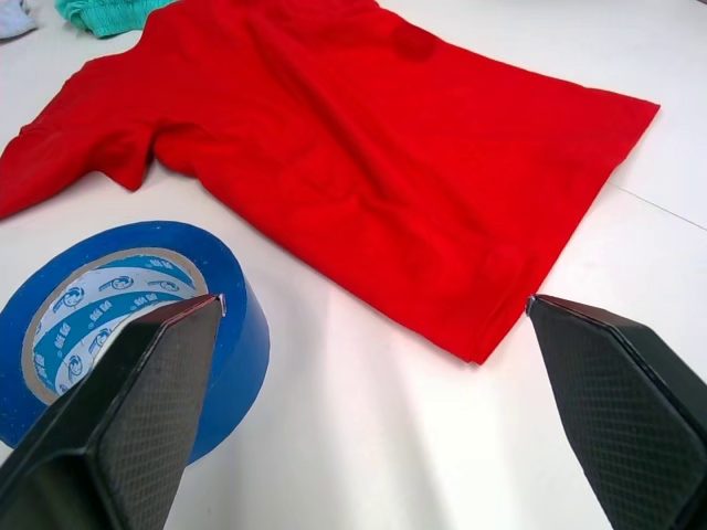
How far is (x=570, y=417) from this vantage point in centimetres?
8.4

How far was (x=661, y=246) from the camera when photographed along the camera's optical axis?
218mm

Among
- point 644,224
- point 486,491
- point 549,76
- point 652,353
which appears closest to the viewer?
point 652,353

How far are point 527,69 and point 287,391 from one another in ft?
0.967

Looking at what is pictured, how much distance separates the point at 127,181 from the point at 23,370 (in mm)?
166

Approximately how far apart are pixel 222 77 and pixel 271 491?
32.8cm

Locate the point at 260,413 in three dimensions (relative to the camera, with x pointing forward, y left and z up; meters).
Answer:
(0.189, 0.040, -0.063)

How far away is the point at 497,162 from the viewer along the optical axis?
27.0 cm

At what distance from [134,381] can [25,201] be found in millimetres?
307

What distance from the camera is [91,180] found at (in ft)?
1.010

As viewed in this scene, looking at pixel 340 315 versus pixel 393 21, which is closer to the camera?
pixel 340 315

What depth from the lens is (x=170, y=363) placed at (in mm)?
73

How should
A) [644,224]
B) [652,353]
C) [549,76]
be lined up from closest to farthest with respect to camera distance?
[652,353] → [644,224] → [549,76]

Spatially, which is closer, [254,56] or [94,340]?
[94,340]

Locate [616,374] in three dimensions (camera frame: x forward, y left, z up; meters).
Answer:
(0.069, -0.043, -0.017)

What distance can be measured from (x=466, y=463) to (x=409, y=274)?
3.64 inches

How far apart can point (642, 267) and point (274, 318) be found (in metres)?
0.182

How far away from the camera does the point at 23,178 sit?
0.969 feet

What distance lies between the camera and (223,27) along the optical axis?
40.4 centimetres

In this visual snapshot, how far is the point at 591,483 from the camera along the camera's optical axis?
3.02 inches

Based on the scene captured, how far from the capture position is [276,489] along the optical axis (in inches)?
6.68

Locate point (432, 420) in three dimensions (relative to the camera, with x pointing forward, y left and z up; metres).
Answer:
(0.177, -0.033, -0.062)

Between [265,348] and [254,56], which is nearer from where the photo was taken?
[265,348]
